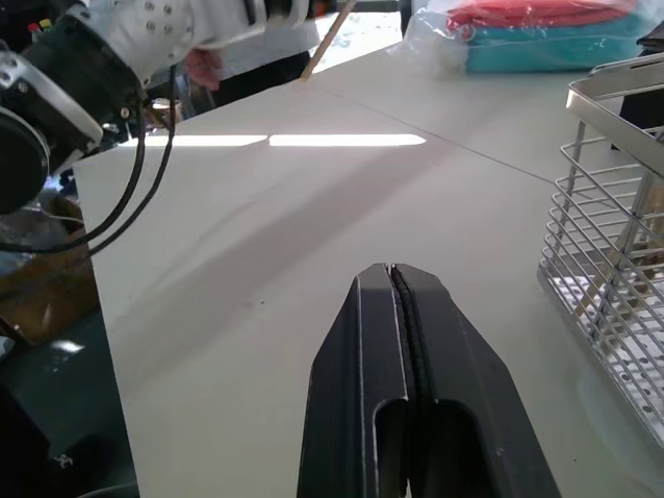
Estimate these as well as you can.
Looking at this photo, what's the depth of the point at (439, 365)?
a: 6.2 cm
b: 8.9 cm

a

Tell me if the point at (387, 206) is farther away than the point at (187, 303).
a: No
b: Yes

b

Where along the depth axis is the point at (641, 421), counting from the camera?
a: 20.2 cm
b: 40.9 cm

a

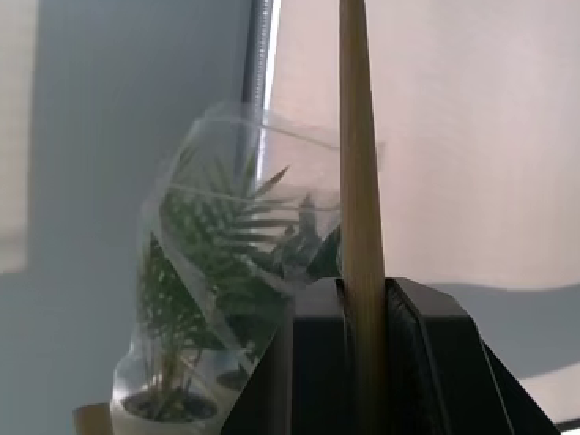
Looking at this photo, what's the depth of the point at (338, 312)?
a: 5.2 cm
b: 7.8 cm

b

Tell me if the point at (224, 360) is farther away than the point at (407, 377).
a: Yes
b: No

a

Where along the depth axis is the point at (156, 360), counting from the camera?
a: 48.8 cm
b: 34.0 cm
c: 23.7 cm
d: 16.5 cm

a

